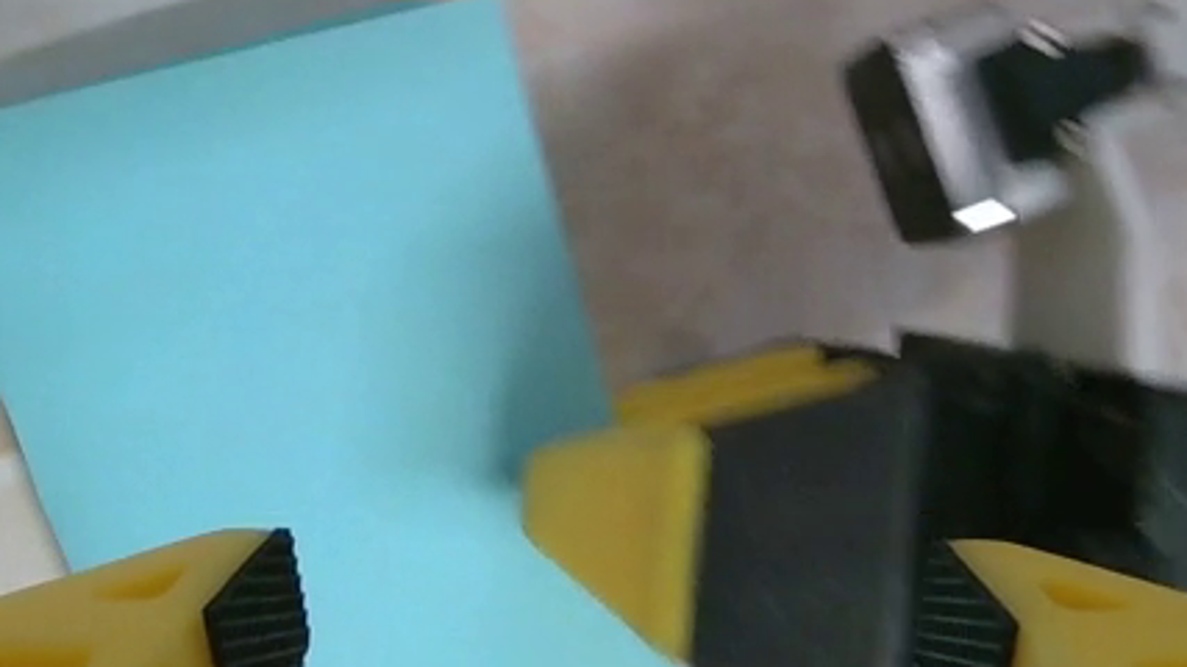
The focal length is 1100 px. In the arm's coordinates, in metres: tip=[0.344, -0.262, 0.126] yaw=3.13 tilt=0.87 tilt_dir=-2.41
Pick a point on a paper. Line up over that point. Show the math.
Paper: pixel (268, 290)
Where the gripper would land: (168, 442)
Error right in the image ≈ 0.015 m
Error up in the image ≈ 0.024 m
Image right, in the arm's axes = (cos(yaw), sin(yaw)) = (cos(3.13), sin(3.13)) = (-1.000, 0.012)
Image up, in the arm's axes = (-sin(yaw), cos(yaw)) = (-0.012, -1.000)
Move = error right × image right + error up × image up = 0.015 × (-1.000, 0.012) + 0.024 × (-0.012, -1.000) = (-0.015, -0.024) m
Target = tip + move = (0.344, -0.262) + (-0.015, -0.024) = (0.329, -0.286) m
Distance to move = √((-0.015)² + (-0.024)²) = 0.028 m
Lined up before moving (within 0.02 m)? 0.028 ≥ 0.02, so no
